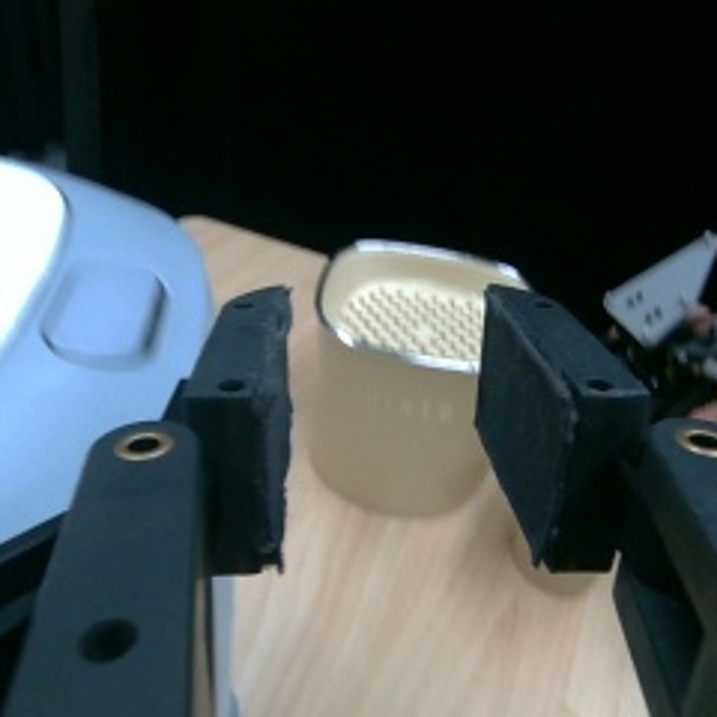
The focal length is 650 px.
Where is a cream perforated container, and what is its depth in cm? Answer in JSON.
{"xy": [398, 458], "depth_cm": 40.2}
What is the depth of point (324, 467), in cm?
44.3
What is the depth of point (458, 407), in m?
0.377
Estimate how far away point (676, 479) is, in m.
0.070
